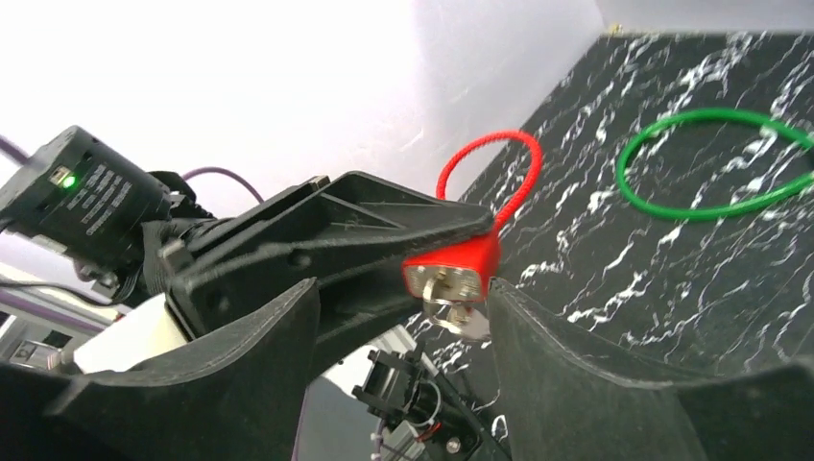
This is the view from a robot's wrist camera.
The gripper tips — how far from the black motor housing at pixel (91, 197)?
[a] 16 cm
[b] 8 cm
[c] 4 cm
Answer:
a
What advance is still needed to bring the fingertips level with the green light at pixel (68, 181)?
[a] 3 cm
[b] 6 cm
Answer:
b
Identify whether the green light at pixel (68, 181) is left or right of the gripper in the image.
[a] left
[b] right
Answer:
a
